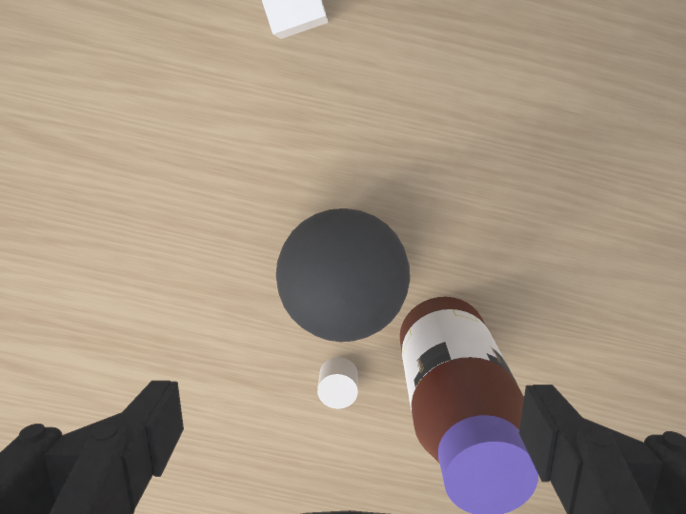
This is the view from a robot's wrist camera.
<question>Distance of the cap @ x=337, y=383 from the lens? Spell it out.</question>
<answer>ten inches</answer>
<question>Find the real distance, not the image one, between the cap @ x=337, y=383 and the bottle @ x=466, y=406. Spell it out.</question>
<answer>three inches</answer>
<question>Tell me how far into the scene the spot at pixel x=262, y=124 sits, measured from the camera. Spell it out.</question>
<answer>nine inches</answer>
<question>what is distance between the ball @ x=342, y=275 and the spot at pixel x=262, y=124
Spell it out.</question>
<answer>three inches</answer>
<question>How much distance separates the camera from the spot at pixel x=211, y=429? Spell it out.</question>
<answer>eleven inches</answer>
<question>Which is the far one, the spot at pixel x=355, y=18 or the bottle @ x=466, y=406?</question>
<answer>the spot at pixel x=355, y=18</answer>
